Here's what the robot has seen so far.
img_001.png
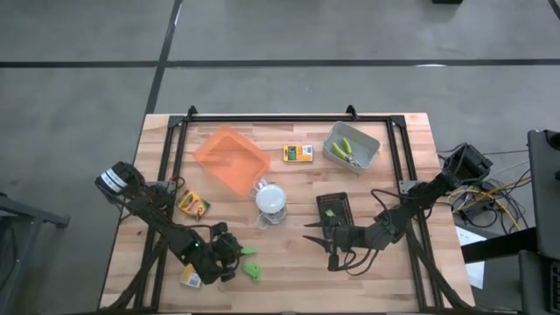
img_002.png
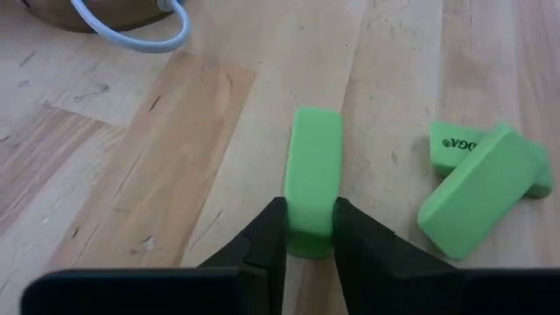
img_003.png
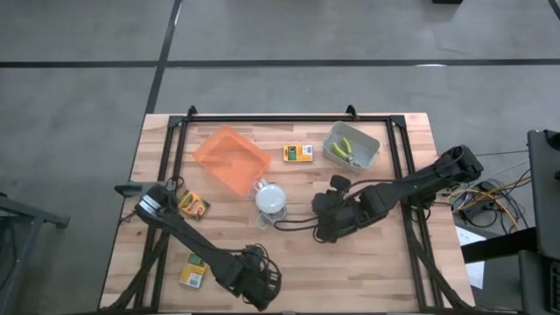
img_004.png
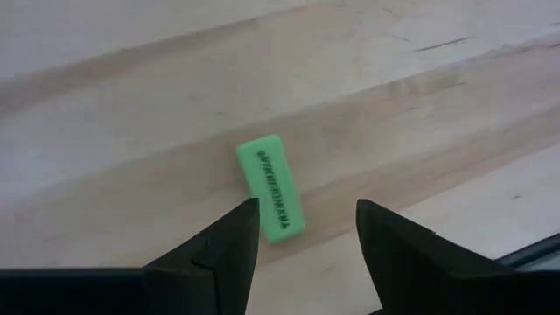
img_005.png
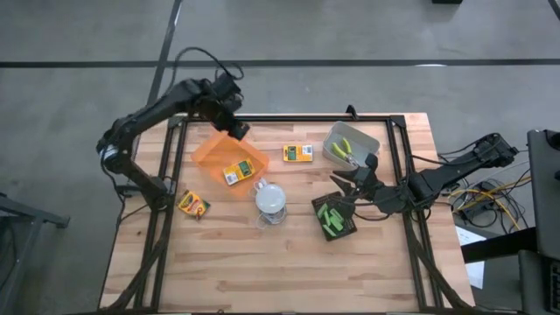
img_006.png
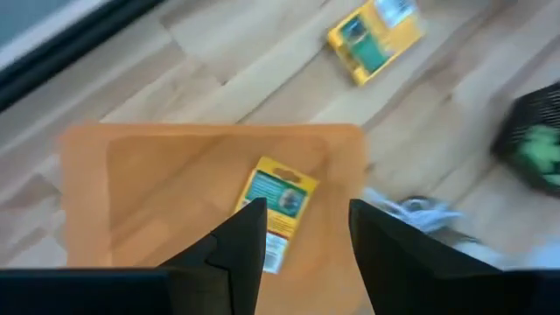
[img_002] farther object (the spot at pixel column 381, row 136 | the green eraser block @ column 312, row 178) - the spot at pixel column 381, row 136
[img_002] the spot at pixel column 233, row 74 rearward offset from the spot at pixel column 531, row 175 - 0.029 metres
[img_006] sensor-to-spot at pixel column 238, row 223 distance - 0.082 metres
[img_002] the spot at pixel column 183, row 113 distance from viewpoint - 0.125 metres
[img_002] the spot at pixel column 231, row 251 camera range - 0.065 metres
